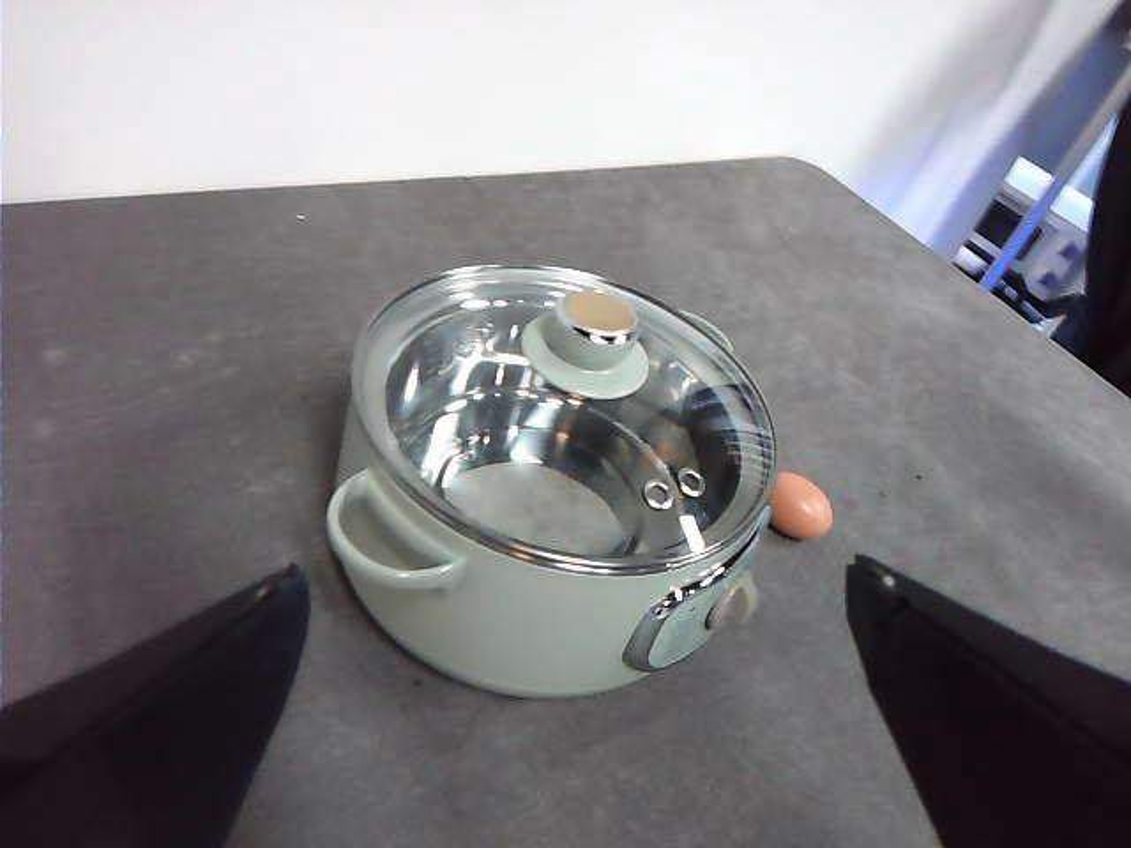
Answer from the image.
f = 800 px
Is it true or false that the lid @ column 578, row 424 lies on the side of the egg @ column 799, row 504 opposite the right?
true
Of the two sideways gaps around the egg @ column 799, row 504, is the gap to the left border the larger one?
yes
